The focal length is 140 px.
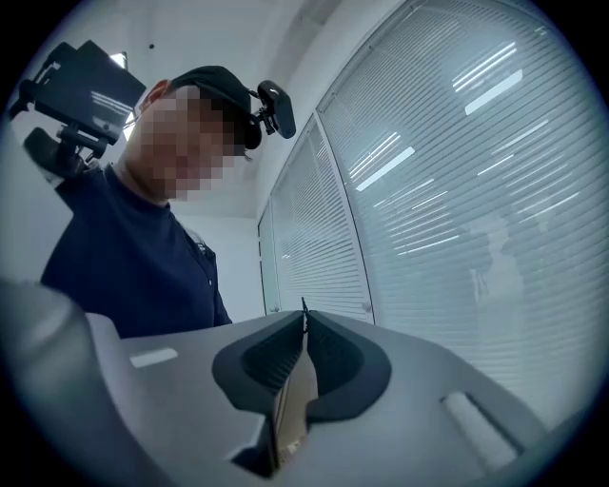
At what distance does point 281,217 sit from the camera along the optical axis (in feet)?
4.749

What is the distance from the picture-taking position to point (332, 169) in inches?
27.96

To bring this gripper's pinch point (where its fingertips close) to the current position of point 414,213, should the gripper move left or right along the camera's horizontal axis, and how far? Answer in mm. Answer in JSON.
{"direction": "right", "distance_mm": 328}

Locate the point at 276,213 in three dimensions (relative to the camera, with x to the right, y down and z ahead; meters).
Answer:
(-0.334, -0.326, 1.587)

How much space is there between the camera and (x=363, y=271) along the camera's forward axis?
0.529 meters

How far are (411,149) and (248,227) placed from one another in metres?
2.541

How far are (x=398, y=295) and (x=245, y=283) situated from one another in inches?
91.40

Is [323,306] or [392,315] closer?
[392,315]

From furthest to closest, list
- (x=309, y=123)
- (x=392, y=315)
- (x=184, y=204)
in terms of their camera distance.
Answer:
(x=184, y=204)
(x=309, y=123)
(x=392, y=315)

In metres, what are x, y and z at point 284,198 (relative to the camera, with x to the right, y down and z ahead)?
(-0.205, -0.431, 1.361)

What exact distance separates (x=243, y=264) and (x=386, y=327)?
7.607ft

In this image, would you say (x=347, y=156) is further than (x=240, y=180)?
No

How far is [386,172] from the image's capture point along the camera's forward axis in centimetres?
43.6

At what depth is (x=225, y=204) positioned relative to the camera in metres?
2.432

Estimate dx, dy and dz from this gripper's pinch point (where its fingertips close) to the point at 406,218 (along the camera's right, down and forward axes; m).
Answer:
(0.317, -0.127, 0.279)

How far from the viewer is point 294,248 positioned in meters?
1.141

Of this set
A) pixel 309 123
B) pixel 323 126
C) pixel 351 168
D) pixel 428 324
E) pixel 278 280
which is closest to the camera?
pixel 428 324

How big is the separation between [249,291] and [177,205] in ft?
6.920

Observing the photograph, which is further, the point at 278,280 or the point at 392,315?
the point at 278,280

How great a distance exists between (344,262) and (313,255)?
0.283 metres

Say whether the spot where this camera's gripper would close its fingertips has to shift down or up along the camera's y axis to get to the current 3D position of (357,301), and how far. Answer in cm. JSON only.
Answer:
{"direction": "down", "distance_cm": 19.2}

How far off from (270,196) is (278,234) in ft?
1.843

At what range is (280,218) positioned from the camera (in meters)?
1.463

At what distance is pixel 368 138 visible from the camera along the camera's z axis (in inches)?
19.16

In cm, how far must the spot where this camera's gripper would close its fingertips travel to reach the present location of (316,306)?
80.7

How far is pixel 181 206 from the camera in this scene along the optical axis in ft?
7.012

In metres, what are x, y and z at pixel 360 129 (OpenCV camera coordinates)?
(0.242, -0.502, 0.521)
